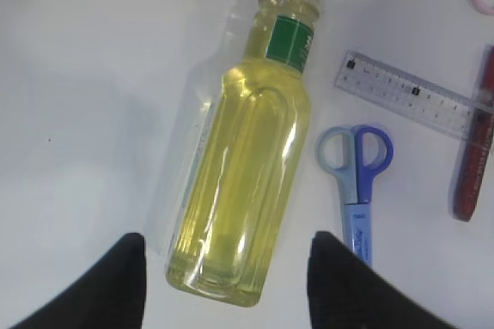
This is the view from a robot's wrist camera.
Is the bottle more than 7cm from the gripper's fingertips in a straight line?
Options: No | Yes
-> Yes
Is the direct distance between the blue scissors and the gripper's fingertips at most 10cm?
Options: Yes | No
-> No
